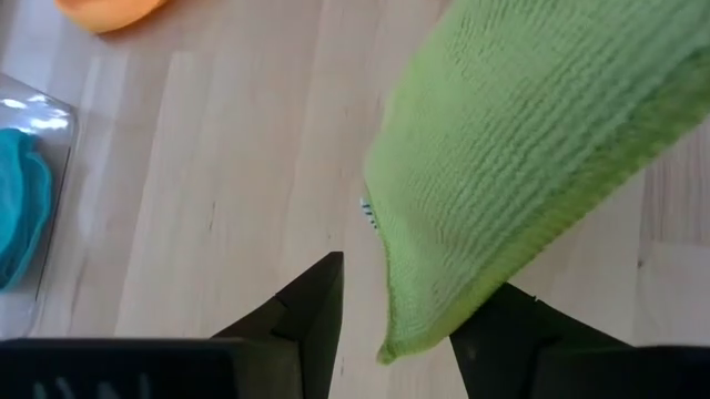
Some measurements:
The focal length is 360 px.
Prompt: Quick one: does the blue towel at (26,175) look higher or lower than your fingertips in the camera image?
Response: higher

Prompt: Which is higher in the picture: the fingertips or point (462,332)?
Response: the fingertips

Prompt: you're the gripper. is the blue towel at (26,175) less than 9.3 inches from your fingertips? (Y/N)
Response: N

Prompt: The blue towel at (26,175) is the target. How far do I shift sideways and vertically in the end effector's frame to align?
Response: 12.3 inches to the left, then 1.2 inches down

